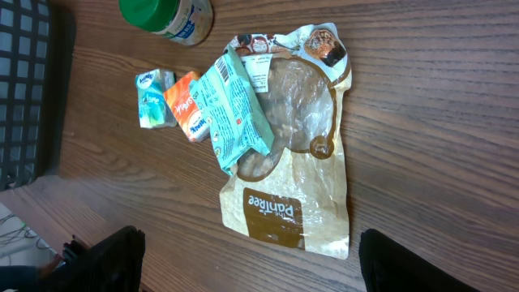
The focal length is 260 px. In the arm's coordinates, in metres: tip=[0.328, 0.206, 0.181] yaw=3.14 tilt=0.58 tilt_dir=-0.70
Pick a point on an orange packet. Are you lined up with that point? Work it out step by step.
Orange packet: pixel (177, 96)
Spot straight below the gripper: (340, 171)
Error right in the image ≈ -0.194 m
Error up in the image ≈ 0.078 m
Image right, in the arm's axes = (cos(yaw), sin(yaw)) = (cos(3.14), sin(3.14)) = (-1.000, 0.002)
Image up, in the arm's axes = (-sin(yaw), cos(yaw)) = (-0.002, -1.000)
Move = error right × image right + error up × image up = -0.194 × (-1.000, 0.002) + 0.078 × (-0.002, -1.000) = (0.194, -0.078) m
New position = tip + move = (0.328, 0.206) + (0.194, -0.078) = (0.522, 0.128) m
Distance to move = √(0.194² + (-0.078)²) = 0.209 m
Lined up (within 0.02 m)? 0.209 ≥ 0.02, so no
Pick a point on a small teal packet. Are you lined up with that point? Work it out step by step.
Small teal packet: pixel (222, 92)
Spot straight below the gripper: (340, 171)
Error right in the image ≈ -0.119 m
Error up in the image ≈ 0.078 m
Image right, in the arm's axes = (cos(yaw), sin(yaw)) = (cos(3.14), sin(3.14)) = (-1.000, 0.002)
Image up, in the arm's axes = (-sin(yaw), cos(yaw)) = (-0.002, -1.000)
Move = error right × image right + error up × image up = -0.119 × (-1.000, 0.002) + 0.078 × (-0.002, -1.000) = (0.119, -0.078) m
New position = tip + move = (0.328, 0.206) + (0.119, -0.078) = (0.447, 0.128) m
Distance to move = √(0.119² + (-0.078)²) = 0.142 m
Lined up (within 0.02 m)? 0.142 ≥ 0.02, so no
